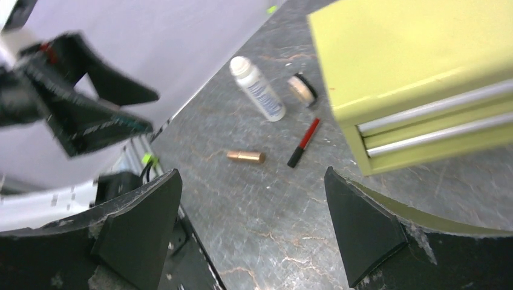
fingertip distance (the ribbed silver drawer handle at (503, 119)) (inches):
11.8
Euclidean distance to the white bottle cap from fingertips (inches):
12.3
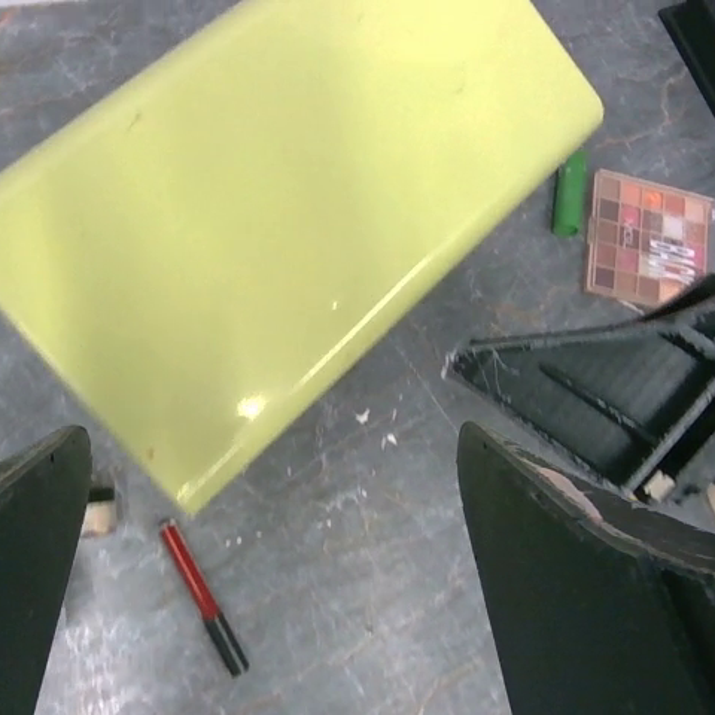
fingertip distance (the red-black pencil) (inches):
11.5
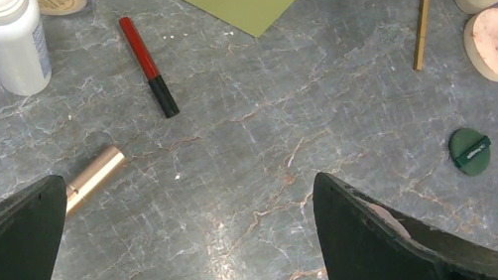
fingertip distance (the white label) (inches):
7.2
